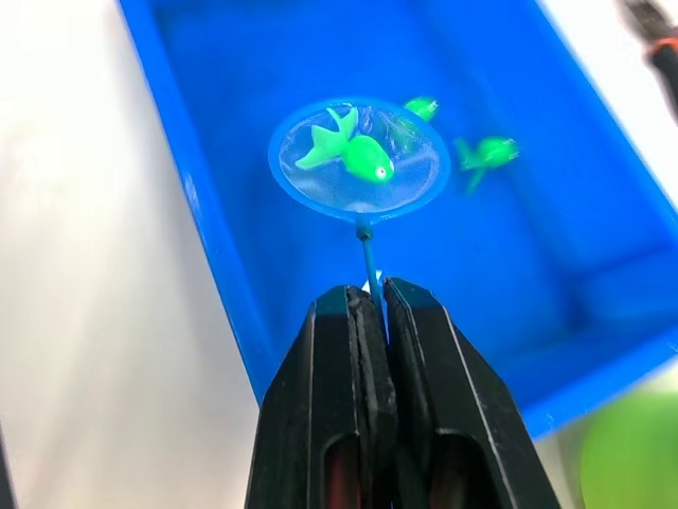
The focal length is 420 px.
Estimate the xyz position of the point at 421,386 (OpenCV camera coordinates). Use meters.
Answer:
(0.012, 0.020, 0.061)

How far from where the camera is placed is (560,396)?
0.491ft

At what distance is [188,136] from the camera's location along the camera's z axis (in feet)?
0.550

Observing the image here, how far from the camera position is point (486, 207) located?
235mm

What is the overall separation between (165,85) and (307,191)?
0.251ft

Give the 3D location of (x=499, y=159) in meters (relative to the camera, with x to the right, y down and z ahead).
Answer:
(0.092, -0.054, 0.237)

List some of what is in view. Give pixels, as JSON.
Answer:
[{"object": "small blue-rimmed mesh net", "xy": [358, 158]}]

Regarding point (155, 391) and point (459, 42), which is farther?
point (459, 42)

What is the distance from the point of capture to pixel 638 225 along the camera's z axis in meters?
0.199

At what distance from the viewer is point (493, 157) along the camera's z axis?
0.236 meters

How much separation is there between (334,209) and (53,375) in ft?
0.469

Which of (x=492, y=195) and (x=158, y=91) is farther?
(x=492, y=195)

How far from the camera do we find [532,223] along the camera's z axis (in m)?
0.235

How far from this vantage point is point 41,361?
0.593ft

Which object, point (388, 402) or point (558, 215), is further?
point (558, 215)

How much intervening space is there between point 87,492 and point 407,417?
0.171 m

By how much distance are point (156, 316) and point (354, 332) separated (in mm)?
152

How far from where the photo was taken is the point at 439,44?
261 millimetres
